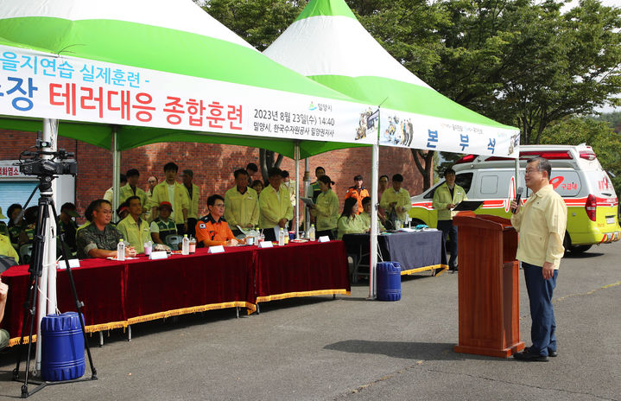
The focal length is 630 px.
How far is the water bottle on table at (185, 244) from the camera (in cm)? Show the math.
Edges: (185, 234), (184, 255)
Real size ≈ 24.1 cm
Size in the image = sqrt((185 - 184)^2 + (255 - 234)^2) = 21 px
Depth = focal length * real size / size in the image = 630 * 24.1 / 21 = 723.0 cm
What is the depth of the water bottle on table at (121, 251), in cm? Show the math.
Edges: (121, 238), (121, 260)
Real size ≈ 23.8 cm
Size in the image = 260 - 238 = 22 px
Depth = focal length * real size / size in the image = 630 * 23.8 / 22 = 681.5 cm
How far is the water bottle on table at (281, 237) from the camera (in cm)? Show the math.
Edges: (281, 227), (281, 245)
Real size ≈ 24.1 cm
Size in the image = 245 - 227 = 18 px
Depth = focal length * real size / size in the image = 630 * 24.1 / 18 = 843.5 cm
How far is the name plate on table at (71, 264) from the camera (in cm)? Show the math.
Edges: (57, 265), (79, 263)
Real size ≈ 22.6 cm
Size in the image = sqrt((79 - 57)^2 + (265 - 263)^2) = 22 px
Depth = focal length * real size / size in the image = 630 * 22.6 / 22 = 647.2 cm
